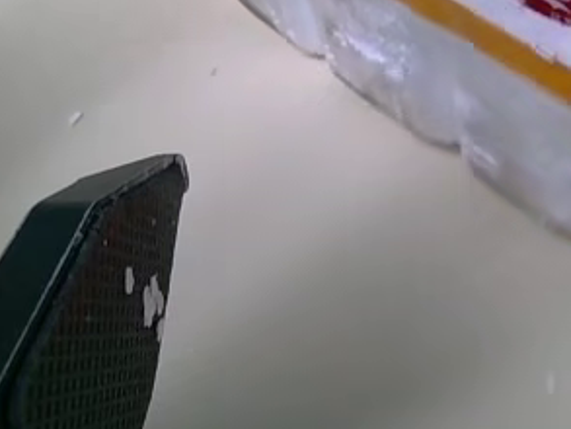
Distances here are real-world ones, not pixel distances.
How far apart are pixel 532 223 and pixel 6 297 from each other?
9.69 inches

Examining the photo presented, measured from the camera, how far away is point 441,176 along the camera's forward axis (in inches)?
12.01

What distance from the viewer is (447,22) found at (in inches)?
8.97

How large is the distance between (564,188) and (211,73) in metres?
0.19

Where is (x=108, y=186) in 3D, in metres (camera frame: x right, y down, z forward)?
(-0.019, -0.003, 0.086)

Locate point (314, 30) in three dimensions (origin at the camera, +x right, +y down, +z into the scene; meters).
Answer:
(0.013, -0.078, 0.322)

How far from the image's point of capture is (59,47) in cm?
40.8

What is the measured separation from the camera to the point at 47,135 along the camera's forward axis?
0.37 metres

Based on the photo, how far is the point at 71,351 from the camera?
0.07 metres

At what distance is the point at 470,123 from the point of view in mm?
263

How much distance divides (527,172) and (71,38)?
26.2 cm

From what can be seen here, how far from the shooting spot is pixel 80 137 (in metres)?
0.37

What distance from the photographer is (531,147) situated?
0.782ft

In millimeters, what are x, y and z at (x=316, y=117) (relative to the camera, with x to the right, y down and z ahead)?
(14, -43, 337)

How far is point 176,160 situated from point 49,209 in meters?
0.02

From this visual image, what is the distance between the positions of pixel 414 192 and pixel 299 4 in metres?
0.09

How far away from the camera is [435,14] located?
0.760 ft
